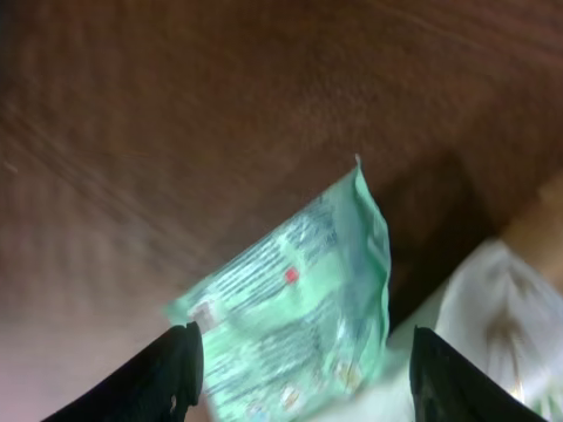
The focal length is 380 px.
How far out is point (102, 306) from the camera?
0.797 ft

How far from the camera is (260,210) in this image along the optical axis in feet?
0.624

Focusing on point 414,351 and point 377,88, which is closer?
point 414,351

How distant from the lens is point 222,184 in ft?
0.659

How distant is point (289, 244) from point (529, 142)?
0.321 feet

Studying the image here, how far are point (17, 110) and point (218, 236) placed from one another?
0.202 meters

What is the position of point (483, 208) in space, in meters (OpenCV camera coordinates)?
(0.079, -0.001, 0.144)

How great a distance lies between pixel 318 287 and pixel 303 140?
7.3 centimetres

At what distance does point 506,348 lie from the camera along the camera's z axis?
10.9cm

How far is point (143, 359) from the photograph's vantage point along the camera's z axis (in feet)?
0.248

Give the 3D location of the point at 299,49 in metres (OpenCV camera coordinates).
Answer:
(0.009, -0.077, 0.181)

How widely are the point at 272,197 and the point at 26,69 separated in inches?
8.86

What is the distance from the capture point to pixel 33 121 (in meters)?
0.276

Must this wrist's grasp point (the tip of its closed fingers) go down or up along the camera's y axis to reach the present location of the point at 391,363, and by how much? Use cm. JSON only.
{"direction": "down", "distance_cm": 1.8}

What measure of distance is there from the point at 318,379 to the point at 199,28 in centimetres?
18.5

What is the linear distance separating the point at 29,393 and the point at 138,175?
18.7 cm

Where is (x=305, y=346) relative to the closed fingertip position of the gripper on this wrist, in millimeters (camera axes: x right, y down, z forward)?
(6, 17, 51)

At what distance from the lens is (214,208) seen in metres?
0.203

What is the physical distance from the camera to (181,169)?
0.702 ft

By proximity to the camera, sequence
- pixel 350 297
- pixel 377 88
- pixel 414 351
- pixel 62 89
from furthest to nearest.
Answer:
pixel 62 89, pixel 377 88, pixel 350 297, pixel 414 351

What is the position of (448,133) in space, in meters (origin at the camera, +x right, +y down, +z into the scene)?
(0.067, -0.031, 0.150)

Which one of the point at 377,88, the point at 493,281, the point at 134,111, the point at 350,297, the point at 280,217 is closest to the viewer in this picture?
the point at 493,281

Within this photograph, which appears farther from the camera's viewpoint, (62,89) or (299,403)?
(62,89)

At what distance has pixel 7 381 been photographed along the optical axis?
11.44 inches

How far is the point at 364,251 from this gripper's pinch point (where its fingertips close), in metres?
0.052

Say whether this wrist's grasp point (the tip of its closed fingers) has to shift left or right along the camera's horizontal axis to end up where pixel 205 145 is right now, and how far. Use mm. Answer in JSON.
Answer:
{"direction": "left", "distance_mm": 44}

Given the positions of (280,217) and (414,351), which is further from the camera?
(280,217)
